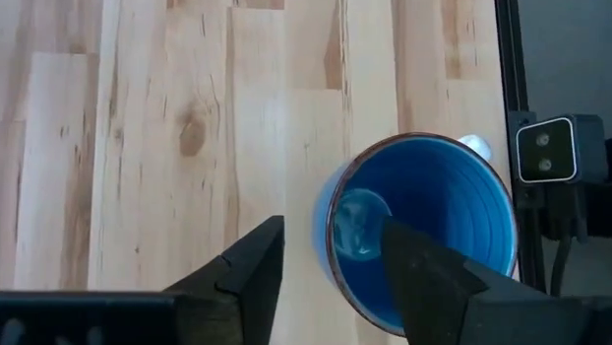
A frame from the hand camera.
Along the camera's viewing axis, the blue mug @ <442, 197> is 17.9cm out.
The distance between the camera and point <486, 229> comes out to 15.3cm.
The real-world distance between the blue mug @ <442, 197> and point <486, 229> is approximately 3.1cm.
Point <386, 184> appears at a camera distance of 21.0cm.
From point <312, 140> to point <10, 85> it is 21.0cm.
For point <438, 15> versus point <559, 202>, closer to the camera is point <559, 202>.
From where the picture was taken, point <10, 85> is about 21.7cm away.
From where the picture was taken, point <312, 140> is about 24.0cm away.
